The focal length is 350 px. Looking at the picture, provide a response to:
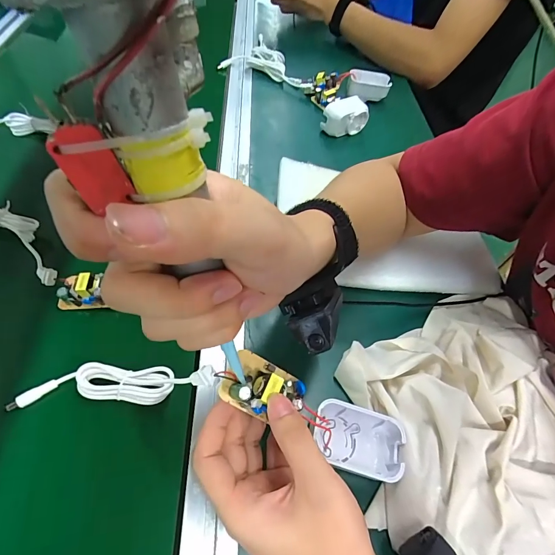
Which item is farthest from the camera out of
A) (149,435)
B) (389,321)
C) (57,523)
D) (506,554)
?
(389,321)

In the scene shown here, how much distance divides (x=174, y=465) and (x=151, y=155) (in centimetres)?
29.4

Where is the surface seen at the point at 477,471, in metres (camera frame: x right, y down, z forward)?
(0.145, 0.141, 0.252)

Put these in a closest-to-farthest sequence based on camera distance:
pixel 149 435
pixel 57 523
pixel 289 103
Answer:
pixel 57 523 < pixel 149 435 < pixel 289 103

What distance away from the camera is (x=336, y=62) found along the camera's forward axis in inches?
28.76

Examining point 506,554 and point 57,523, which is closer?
point 506,554

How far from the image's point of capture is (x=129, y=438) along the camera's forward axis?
31.0 centimetres

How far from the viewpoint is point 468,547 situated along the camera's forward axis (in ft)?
0.763

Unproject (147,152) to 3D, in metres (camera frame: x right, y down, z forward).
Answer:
(-0.040, -0.038, 0.106)

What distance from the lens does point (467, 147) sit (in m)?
0.294

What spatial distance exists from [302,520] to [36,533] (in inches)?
8.24

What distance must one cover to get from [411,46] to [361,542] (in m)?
0.770

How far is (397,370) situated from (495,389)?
76 millimetres

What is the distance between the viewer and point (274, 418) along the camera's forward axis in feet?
0.725

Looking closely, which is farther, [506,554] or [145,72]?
[506,554]

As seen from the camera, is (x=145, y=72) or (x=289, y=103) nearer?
(x=145, y=72)

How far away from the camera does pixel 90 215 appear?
11.7cm

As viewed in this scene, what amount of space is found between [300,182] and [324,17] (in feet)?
1.880

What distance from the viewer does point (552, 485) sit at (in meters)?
0.241

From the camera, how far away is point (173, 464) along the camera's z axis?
1.018ft

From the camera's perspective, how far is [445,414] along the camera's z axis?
0.883 ft

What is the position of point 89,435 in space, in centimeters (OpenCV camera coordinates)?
(-16.2, 13.6, 30.0)

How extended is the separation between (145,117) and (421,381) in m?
0.276
